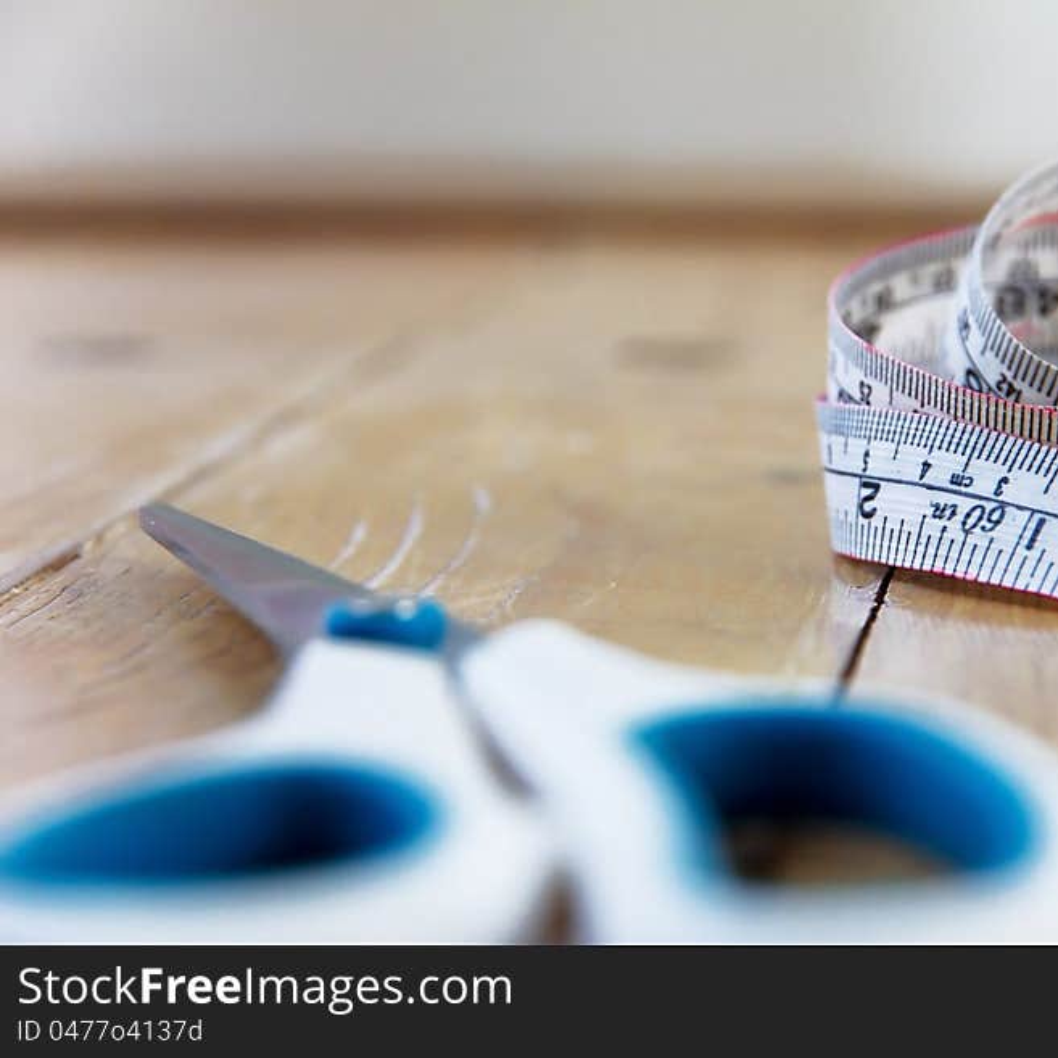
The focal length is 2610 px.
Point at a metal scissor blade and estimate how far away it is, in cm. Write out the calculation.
Position in the image: (255, 575)
Opposite edges: (139, 514), (377, 598)
Span in pixels = √((377 - 139)² + (598 - 514)²) = 252 px
Actual span ≈ 2.7 cm
Distance = focal length × actual span / span in pixels = 2610 × 2.7 / 252 = 28.0 cm
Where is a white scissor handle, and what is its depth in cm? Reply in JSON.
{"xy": [796, 757], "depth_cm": 22.4}
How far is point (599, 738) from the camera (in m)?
0.220
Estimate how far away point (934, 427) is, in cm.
30.2
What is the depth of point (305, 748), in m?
0.219
